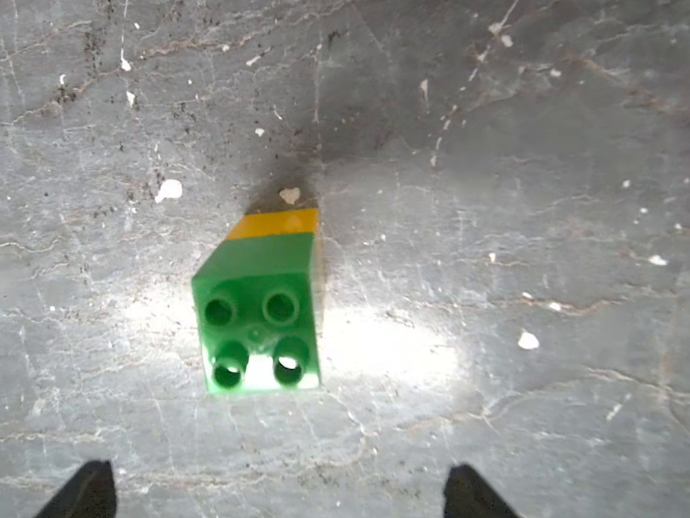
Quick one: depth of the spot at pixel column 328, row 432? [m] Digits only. 0.223
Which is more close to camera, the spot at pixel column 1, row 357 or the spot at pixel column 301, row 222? spot at pixel column 301, row 222
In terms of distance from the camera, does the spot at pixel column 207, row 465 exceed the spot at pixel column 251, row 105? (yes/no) Yes
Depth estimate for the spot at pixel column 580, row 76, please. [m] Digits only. 0.184
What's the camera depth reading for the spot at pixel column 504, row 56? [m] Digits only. 0.181
